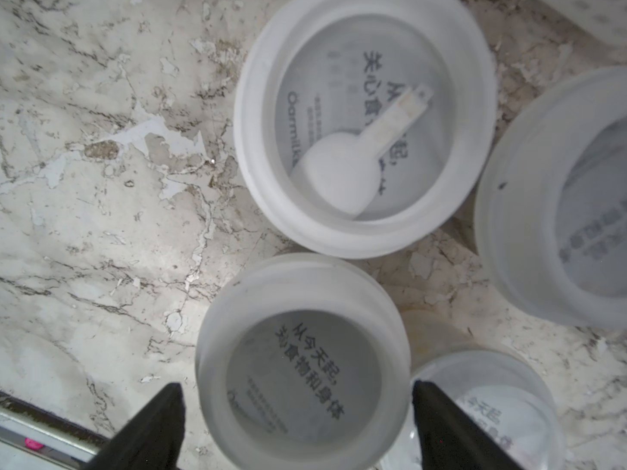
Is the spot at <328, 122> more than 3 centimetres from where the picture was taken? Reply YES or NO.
YES

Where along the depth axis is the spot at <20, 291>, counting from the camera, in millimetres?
150 millimetres

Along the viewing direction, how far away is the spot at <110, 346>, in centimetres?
16.0 centimetres

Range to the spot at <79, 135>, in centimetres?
13.8 centimetres

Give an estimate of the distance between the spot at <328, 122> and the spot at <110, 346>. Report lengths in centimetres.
17.1 centimetres

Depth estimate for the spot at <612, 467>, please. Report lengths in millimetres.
201 millimetres

